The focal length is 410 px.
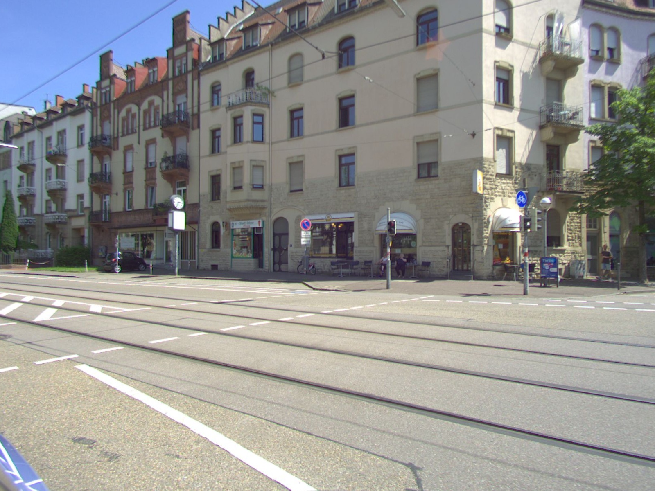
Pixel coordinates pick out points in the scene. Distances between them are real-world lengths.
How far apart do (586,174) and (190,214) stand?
26.9 m

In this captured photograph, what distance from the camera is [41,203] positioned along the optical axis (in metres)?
47.2

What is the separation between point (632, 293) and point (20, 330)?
19.4 meters

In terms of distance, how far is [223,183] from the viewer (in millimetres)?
30066

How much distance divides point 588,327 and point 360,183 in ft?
54.9

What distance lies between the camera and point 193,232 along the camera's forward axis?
3225cm

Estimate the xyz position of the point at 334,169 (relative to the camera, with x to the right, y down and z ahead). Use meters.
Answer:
(0.39, -4.50, 24.75)

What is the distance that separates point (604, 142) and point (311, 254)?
16352mm

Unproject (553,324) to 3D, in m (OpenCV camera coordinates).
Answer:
(4.63, 1.57, 8.41)

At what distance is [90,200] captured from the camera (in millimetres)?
40743

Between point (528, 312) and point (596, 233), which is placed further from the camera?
point (596, 233)

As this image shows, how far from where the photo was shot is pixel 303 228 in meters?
25.9

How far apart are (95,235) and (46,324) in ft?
115

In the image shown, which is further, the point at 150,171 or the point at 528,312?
the point at 150,171

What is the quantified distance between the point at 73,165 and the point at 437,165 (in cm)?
3940

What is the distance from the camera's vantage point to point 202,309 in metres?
11.1

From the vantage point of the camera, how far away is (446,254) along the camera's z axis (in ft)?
68.2

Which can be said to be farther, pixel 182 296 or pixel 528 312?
pixel 182 296

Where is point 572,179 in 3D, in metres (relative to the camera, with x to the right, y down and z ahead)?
(13.24, -3.46, 22.24)

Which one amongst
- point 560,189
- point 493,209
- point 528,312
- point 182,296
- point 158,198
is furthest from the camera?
point 158,198

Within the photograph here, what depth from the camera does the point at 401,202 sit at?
2220 centimetres

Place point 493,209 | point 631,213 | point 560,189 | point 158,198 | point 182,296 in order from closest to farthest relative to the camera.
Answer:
point 182,296, point 493,209, point 560,189, point 631,213, point 158,198

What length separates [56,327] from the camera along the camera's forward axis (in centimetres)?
826
